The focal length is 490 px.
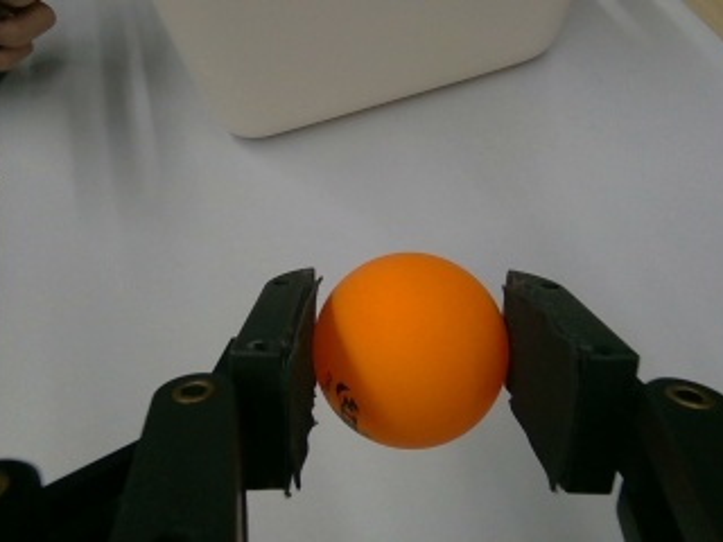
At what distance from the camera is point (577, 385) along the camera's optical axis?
0.07 m

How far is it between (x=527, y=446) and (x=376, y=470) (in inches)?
2.87

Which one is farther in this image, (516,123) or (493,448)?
(516,123)

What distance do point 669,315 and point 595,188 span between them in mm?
86

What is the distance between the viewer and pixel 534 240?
0.28 meters

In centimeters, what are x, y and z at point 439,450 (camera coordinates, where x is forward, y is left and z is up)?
(23.5, -3.7, -8.6)

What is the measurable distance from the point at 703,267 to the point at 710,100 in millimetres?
130

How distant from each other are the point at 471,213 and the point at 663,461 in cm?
24.6

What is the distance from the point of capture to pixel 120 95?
35.4 cm

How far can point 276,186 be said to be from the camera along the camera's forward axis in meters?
0.31

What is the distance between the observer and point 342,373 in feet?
0.26

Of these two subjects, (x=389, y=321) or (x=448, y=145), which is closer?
(x=389, y=321)

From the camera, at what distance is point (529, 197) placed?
298 millimetres

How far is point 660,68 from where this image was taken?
13.36 inches

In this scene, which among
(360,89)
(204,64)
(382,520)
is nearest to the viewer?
(382,520)

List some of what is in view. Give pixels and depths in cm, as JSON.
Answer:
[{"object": "orange ball", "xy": [410, 346], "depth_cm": 7.2}]

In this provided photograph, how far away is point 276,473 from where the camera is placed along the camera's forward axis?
7.4cm

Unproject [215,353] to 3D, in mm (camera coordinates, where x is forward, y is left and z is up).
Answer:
(263, 78, -44)
